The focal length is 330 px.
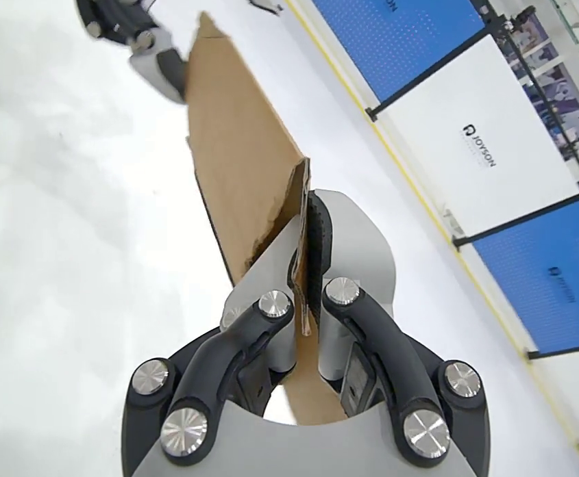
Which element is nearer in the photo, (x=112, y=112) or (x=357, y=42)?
(x=112, y=112)

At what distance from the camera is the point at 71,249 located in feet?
1.086

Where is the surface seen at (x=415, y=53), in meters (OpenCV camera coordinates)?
(0.884, -1.349, 2.217)

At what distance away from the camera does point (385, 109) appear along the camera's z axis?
8.419 ft

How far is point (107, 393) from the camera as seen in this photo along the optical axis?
1.020 feet

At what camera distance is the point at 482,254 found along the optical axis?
284.1cm

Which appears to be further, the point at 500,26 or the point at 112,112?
the point at 500,26

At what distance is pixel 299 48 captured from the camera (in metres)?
2.150

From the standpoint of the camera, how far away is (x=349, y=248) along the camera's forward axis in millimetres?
104

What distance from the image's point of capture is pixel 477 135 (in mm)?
2332

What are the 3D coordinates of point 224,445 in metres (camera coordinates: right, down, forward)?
(-0.012, 0.037, 0.062)

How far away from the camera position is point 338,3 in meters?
2.271

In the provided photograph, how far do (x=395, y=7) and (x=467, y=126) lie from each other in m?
1.027

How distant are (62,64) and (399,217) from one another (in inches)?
84.01

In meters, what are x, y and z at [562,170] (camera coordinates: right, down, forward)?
(1.990, -0.483, 2.166)

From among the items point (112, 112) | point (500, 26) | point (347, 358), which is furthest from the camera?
point (500, 26)

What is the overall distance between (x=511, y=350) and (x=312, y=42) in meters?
3.125

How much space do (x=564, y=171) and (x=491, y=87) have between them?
839 millimetres

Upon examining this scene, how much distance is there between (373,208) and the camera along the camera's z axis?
2075mm

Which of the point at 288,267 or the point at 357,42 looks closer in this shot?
the point at 288,267

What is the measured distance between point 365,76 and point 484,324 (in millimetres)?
2256

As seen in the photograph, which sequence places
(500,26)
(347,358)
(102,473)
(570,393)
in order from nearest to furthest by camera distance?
(347,358)
(102,473)
(500,26)
(570,393)

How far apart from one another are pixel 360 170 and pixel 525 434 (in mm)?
2396
